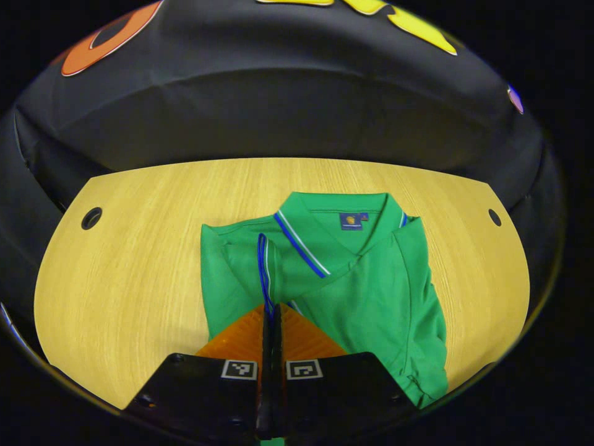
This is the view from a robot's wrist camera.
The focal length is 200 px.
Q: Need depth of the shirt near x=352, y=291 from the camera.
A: It's roughly 19 cm from the lens.
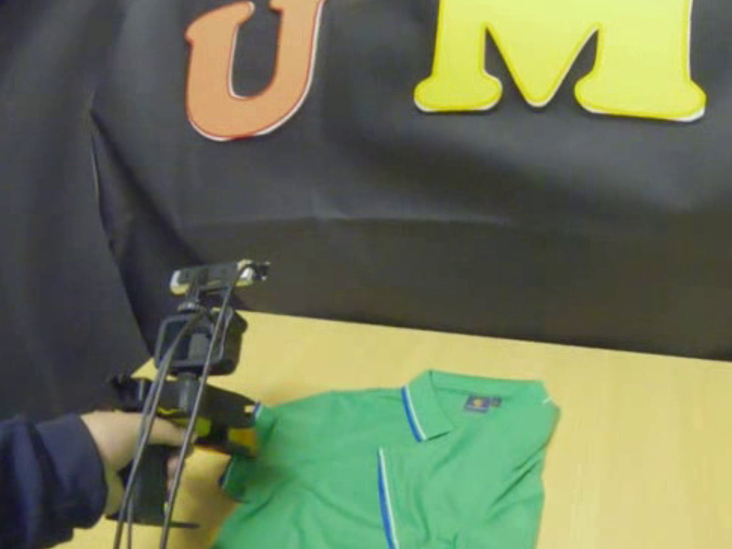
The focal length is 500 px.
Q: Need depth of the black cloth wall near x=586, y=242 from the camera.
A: It's roughly 56 cm from the lens.
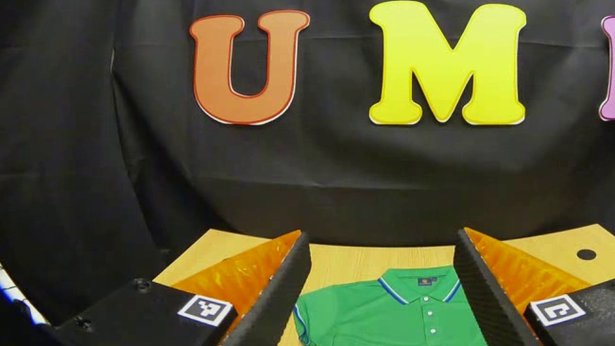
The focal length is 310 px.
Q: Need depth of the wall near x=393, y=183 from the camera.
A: It's roughly 65 cm from the lens.
